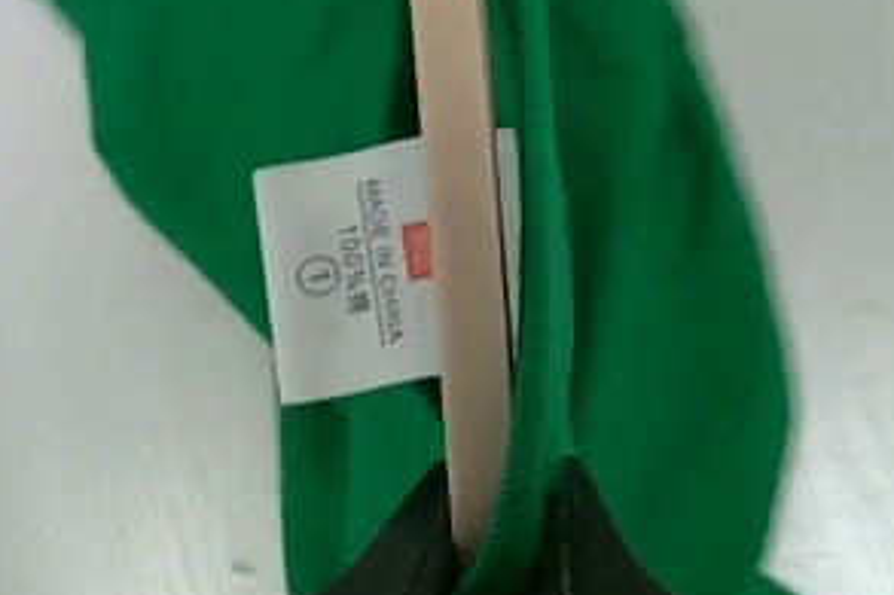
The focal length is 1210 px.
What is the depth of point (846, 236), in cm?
35.0
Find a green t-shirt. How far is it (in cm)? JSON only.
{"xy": [233, 1], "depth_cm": 33.2}
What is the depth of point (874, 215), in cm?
35.0
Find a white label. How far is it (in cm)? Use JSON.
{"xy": [343, 224], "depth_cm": 15.2}
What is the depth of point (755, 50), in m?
0.354
